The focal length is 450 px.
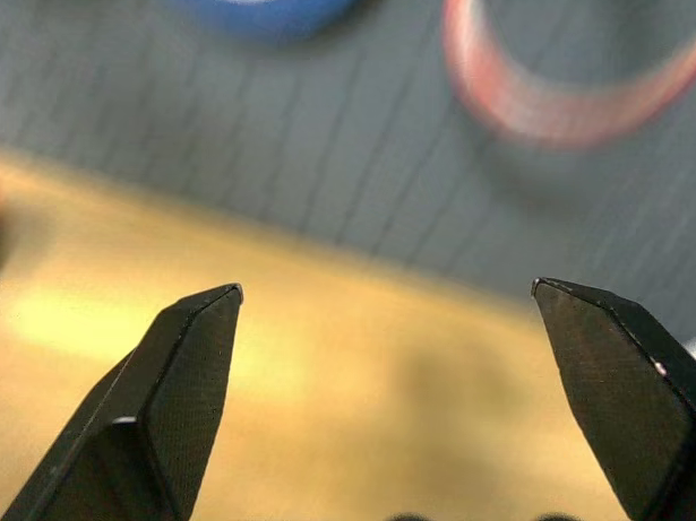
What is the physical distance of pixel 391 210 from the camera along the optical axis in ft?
0.840

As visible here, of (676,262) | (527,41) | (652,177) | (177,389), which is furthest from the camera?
(676,262)

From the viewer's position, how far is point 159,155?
24.4cm

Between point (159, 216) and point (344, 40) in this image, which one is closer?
point (344, 40)

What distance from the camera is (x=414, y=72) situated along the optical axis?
197mm

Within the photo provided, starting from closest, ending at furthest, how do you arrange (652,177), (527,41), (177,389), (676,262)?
(177,389) < (527,41) < (652,177) < (676,262)

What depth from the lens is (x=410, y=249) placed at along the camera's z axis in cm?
27.7

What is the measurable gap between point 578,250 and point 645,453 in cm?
21.3

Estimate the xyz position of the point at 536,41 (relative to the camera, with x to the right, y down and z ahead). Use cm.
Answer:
(7.8, -9.0, 18.2)

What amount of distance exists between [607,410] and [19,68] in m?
0.279

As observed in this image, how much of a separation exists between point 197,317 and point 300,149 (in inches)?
6.60

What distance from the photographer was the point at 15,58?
8.36 inches

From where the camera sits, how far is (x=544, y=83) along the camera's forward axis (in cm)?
19.4

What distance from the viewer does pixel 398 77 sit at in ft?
0.653

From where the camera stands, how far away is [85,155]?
9.84 inches

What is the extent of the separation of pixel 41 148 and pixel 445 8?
0.229 meters

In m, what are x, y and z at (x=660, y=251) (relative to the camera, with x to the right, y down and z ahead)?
(0.178, -0.005, 0.254)

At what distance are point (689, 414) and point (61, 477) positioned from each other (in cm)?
8.2

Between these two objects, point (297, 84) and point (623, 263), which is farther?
point (623, 263)

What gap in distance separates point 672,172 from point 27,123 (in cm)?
33.7

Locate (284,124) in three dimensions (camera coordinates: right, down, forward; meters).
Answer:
(-0.032, -0.068, 0.222)

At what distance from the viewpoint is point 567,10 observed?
17.3 centimetres
